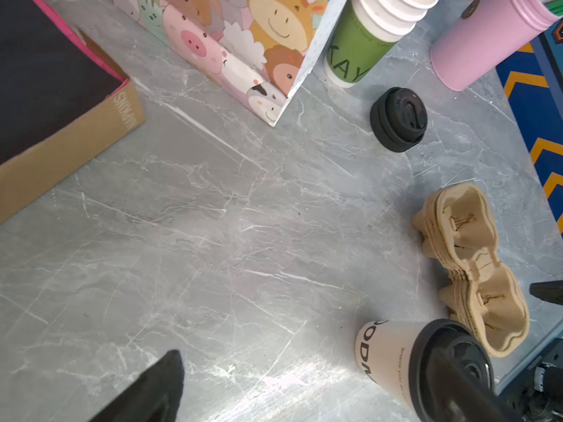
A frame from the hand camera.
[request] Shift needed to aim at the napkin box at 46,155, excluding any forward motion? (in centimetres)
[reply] Left: 20.3 cm, up: 4.2 cm.
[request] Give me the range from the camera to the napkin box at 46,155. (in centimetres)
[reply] 19.5 cm.
